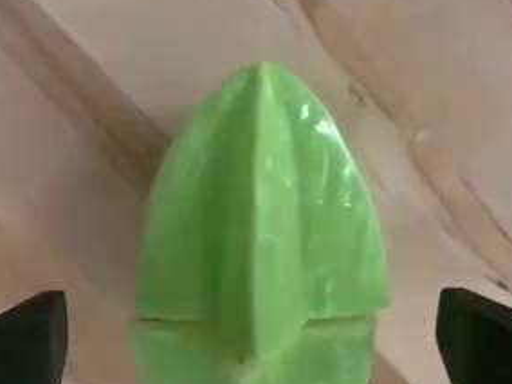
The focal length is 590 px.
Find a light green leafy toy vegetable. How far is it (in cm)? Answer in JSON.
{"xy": [262, 285], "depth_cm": 10.0}
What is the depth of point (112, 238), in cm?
14.2
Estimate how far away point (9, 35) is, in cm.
12.5
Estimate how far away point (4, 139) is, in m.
0.133
